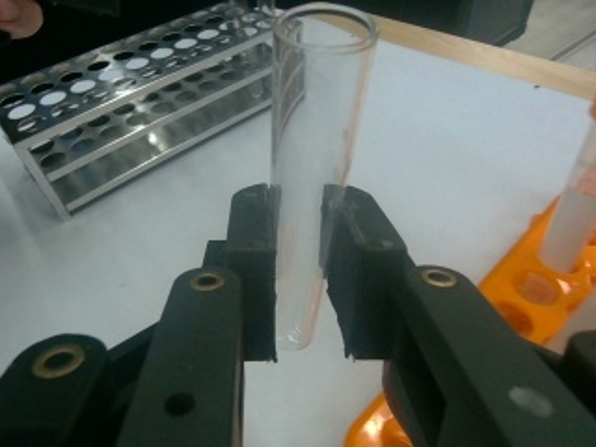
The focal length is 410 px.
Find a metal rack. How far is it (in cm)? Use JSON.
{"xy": [166, 108], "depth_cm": 32.7}
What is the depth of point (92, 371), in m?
0.06
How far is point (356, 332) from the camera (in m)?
0.08
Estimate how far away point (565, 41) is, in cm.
188.6
